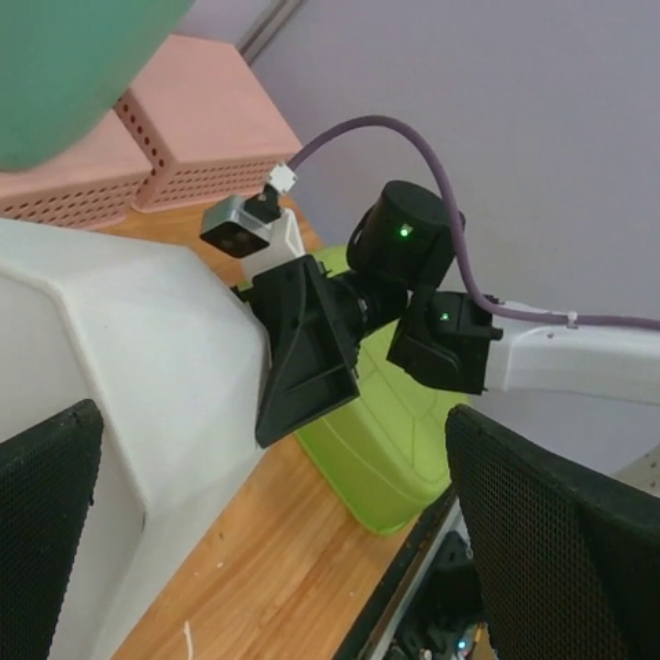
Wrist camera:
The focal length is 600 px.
Give the along-axis distance from the fingertip plane to the teal container near <10, 72>. Measure in centimeters. No need to be exact.
In the pointing direction, the distance still to close between the jaws and the teal container near <10, 72> is 30 cm.
For alignment with the teal container near <10, 72>, what lateral step should the arm take (centimeters)? No need to be exact.
The off-center distance of the teal container near <10, 72> from the gripper centerline is 18 cm to the left.
